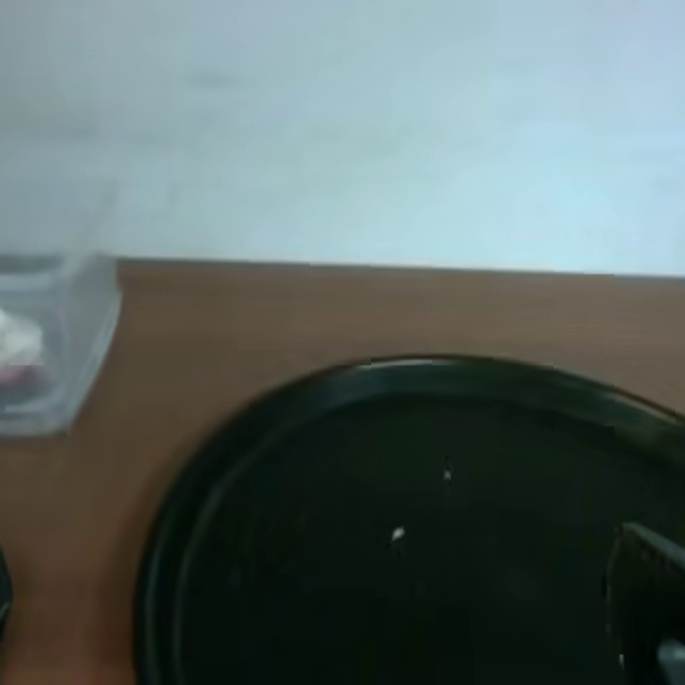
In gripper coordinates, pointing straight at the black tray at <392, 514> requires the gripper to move down.
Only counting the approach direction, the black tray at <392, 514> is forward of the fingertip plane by 188 millimeters.
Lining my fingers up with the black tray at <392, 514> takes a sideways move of 43 millimeters to the right.
